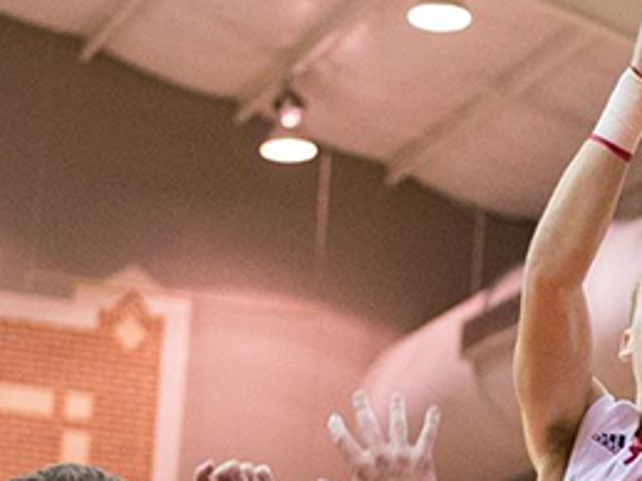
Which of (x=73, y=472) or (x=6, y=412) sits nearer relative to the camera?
(x=73, y=472)

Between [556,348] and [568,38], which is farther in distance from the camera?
[568,38]

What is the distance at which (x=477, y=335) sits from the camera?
16.5 meters

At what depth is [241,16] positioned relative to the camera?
56.0ft

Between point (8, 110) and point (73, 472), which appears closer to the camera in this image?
point (73, 472)

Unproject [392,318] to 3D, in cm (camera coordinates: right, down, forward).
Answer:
(48, 52, 1880)

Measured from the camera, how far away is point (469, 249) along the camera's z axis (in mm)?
19053

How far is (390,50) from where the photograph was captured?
16933 mm

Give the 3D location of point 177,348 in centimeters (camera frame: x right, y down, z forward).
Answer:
(-92, 69, 1815)

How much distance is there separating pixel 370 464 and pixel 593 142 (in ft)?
4.14

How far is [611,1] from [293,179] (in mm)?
4655

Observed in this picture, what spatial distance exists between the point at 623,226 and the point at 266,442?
10.4 ft

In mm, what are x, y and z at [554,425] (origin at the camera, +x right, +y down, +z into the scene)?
(438, 348, 5273)

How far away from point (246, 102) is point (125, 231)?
3.83 feet

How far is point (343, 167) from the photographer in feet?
61.8

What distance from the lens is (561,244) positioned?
5123 millimetres

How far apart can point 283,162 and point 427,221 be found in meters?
1.14

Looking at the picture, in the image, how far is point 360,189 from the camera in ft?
61.9

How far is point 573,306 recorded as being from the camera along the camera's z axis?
518 centimetres

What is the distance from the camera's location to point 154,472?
17885mm

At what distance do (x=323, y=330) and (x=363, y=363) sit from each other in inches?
14.6
